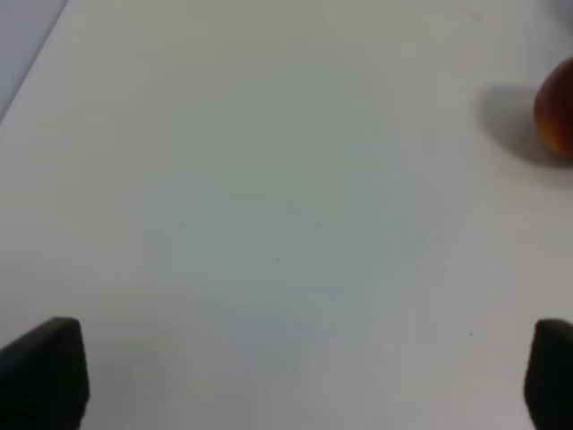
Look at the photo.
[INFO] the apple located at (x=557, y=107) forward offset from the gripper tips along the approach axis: 0.287 m
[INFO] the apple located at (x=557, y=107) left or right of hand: right
